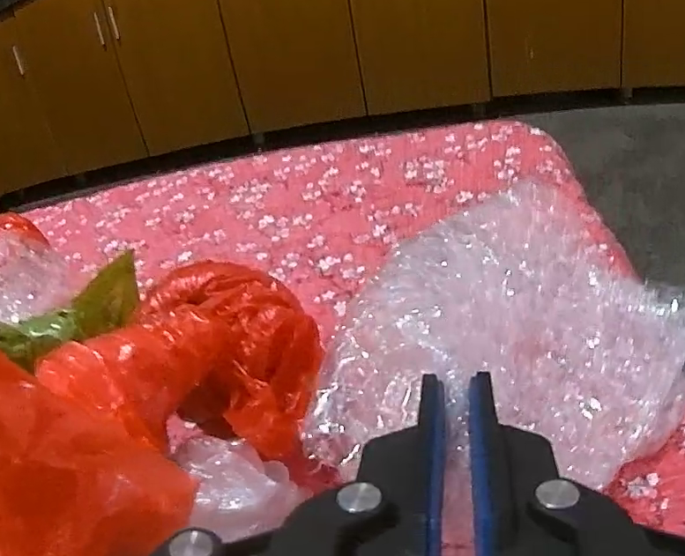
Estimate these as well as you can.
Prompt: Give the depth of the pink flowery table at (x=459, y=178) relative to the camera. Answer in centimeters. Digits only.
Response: 34.5

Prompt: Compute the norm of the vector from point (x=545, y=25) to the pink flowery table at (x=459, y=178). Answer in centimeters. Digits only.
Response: 128.6

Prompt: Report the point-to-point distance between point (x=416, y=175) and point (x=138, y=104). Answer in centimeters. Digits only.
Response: 151.9

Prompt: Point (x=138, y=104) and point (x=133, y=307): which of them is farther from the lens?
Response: point (x=138, y=104)

